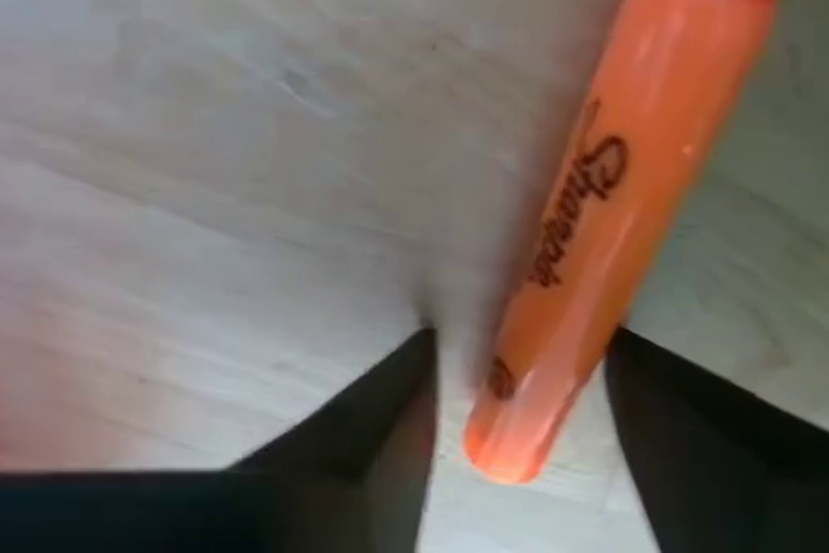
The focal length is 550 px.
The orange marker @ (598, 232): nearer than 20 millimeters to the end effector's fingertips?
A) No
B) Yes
A)
